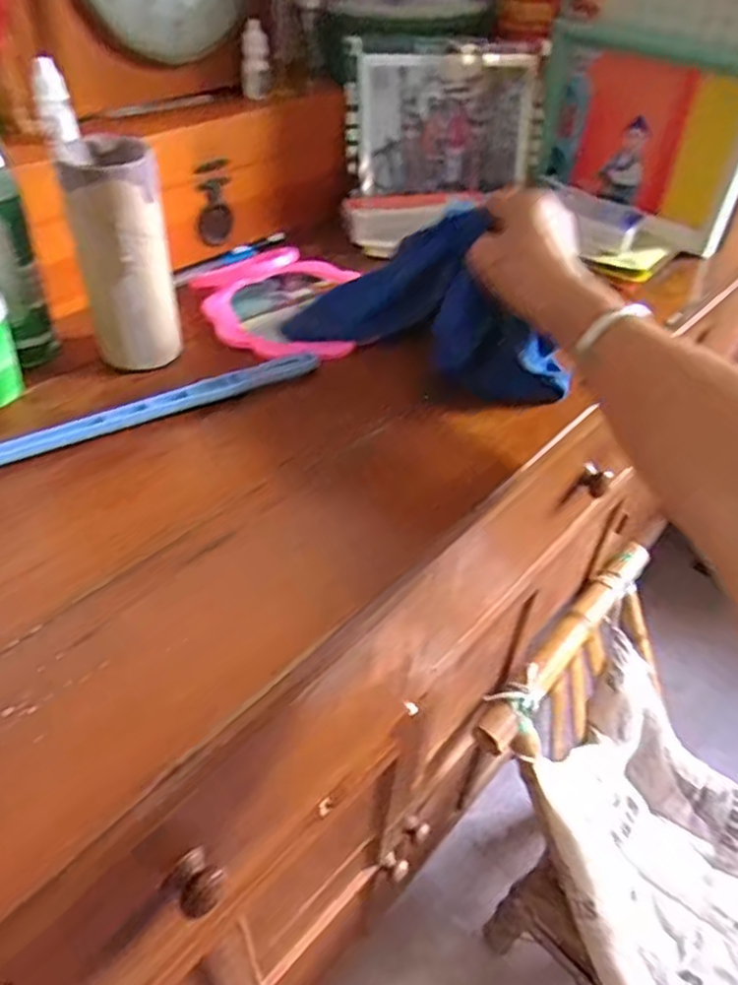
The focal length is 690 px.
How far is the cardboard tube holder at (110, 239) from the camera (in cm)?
47.5
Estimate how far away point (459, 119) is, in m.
0.65
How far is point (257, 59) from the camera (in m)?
0.57
